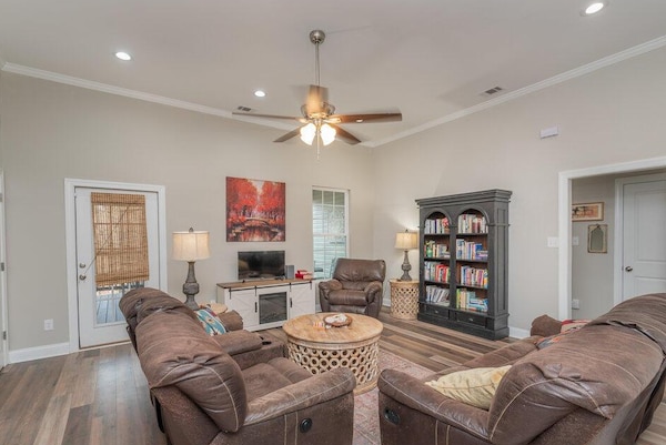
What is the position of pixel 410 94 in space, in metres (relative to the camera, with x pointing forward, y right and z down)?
(4.44, 1.03, -1.70)

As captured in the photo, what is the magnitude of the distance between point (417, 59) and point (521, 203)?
91.7 inches

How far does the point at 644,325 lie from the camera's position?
153 cm

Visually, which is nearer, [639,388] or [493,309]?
[639,388]

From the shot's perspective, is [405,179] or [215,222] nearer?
[215,222]

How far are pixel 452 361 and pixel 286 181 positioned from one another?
3.62 meters

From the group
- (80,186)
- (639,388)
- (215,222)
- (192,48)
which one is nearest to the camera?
(639,388)

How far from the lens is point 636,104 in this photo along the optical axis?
134 inches

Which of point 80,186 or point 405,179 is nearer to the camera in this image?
point 80,186

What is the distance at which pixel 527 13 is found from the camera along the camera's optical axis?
2797 mm

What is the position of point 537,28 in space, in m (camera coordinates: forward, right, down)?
(3.00, 1.84, -1.74)

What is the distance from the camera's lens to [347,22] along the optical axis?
9.50ft

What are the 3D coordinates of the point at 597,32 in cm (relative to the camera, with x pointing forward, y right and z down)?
(309, 244, -175)

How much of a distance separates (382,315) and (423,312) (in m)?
0.70

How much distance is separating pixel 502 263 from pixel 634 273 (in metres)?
1.64

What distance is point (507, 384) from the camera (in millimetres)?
1245

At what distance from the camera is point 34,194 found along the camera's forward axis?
3.75 meters

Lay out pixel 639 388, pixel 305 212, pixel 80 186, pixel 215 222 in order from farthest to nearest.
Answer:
pixel 305 212
pixel 215 222
pixel 80 186
pixel 639 388

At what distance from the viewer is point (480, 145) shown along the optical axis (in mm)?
4884

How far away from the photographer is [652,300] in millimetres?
2062

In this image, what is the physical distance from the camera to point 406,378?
1.82 meters

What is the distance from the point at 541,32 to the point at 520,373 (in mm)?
3197

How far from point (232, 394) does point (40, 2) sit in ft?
11.0
